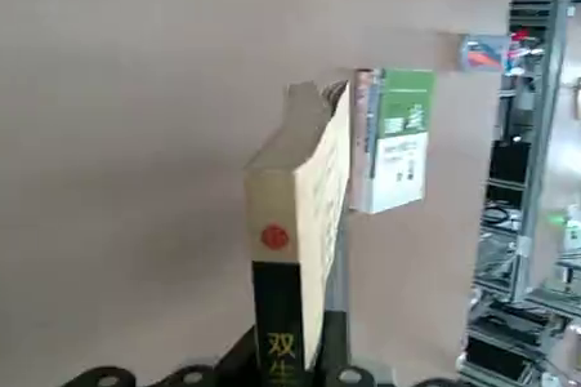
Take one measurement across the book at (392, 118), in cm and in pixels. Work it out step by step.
Physical size ≈ 23.8 cm
Opposite edges: (388, 209), (395, 70)
Size in the image = √((395 − 388)² + (209 − 70)²) = 139 px
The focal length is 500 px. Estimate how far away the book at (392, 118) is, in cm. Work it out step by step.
Depth = focal length × physical size / size in the image = 500 × 23.8 / 139 = 85.6 cm
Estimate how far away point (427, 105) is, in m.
0.915
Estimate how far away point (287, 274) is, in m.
0.096
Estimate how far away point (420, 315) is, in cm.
118.3
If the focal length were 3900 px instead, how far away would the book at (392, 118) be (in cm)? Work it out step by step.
Depth = focal length × physical size / size in the image = 3900 × 23.8 / 139 = 667.8 cm
